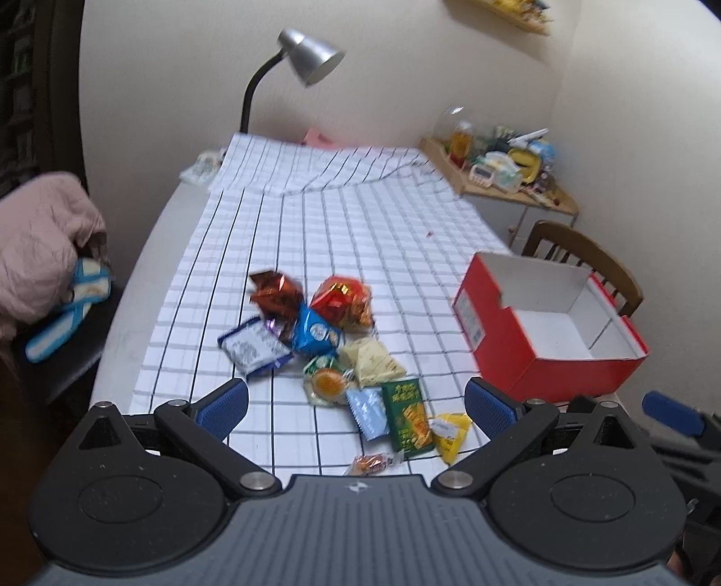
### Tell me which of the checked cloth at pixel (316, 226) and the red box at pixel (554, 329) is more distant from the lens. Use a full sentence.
Of the two, the checked cloth at pixel (316, 226) and the red box at pixel (554, 329), the farther is the checked cloth.

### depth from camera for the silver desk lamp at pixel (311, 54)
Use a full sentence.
Relative to the camera, the silver desk lamp at pixel (311, 54) sits at a depth of 66.8 centimeters.

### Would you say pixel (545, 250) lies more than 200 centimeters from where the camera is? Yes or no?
no

